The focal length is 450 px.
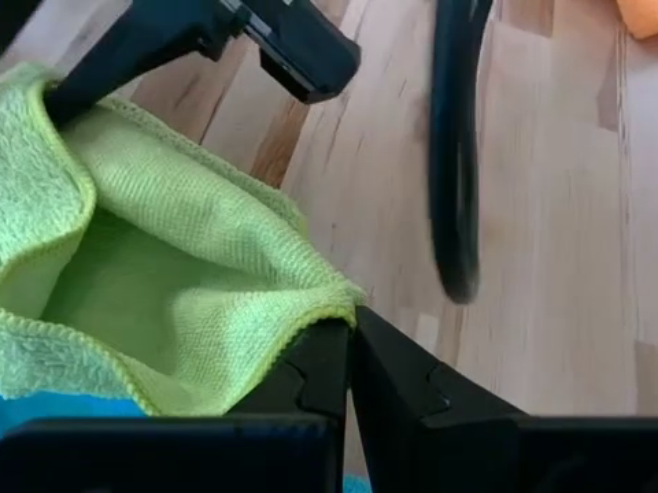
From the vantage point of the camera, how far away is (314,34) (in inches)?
5.66

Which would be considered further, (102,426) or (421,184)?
(421,184)

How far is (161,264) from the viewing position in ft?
0.477

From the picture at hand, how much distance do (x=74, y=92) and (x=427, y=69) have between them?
19.2 cm

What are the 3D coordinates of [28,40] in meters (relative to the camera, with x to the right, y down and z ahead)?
(-0.158, -0.109, 0.226)

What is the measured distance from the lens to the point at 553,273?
0.219 metres

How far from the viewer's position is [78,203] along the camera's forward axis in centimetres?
13.0

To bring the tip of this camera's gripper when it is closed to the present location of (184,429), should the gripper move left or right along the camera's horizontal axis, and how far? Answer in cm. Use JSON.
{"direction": "left", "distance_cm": 1.7}

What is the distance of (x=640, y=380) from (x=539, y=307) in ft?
0.176

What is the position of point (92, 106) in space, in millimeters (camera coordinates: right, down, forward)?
(-82, -49, 151)

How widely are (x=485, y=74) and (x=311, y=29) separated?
16.3cm

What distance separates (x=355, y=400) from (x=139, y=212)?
8.7cm

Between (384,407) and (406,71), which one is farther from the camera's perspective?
(406,71)

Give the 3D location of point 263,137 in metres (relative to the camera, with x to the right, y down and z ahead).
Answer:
(-0.033, -0.055, 0.225)

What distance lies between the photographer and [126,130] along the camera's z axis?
14.7 centimetres

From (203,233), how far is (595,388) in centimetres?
18.2

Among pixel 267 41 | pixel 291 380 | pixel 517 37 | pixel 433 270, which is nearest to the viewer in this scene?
pixel 291 380

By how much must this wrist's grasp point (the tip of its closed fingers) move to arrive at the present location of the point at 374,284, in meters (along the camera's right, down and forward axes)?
(0.014, -0.003, 0.092)

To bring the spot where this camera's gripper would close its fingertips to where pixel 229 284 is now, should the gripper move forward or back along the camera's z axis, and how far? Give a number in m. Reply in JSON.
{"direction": "forward", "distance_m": 0.027}

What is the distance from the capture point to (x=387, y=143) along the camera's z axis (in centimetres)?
23.6

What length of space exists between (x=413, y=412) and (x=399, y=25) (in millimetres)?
268

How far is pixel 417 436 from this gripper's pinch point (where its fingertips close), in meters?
0.051

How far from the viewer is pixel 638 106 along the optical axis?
0.278 m

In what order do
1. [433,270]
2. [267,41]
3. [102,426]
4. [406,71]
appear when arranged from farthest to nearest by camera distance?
[406,71] → [433,270] → [267,41] → [102,426]

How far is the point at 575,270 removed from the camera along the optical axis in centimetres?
22.2

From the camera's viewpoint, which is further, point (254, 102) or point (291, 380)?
point (254, 102)

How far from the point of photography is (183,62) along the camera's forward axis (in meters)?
0.236
